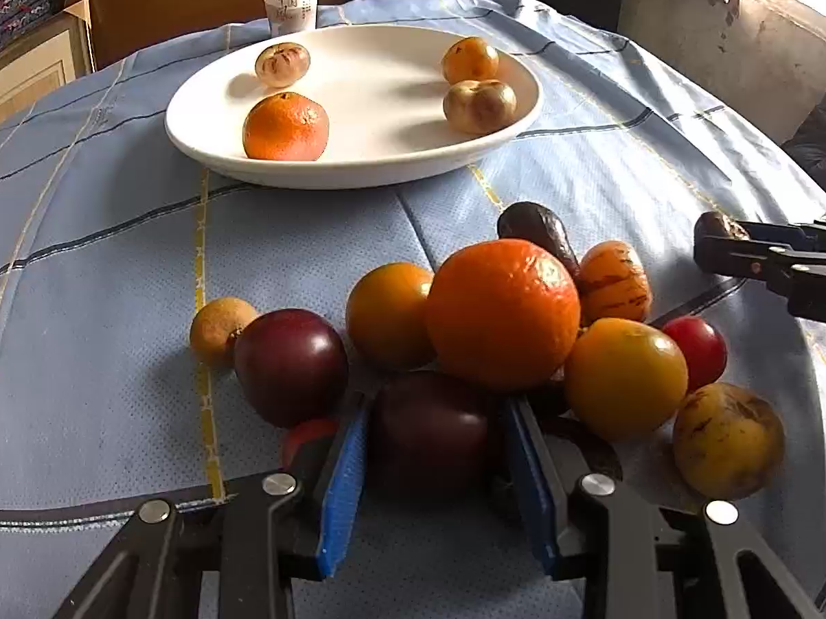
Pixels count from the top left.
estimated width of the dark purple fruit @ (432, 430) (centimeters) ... 3.4
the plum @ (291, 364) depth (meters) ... 0.123
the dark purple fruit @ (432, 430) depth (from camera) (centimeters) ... 10.9
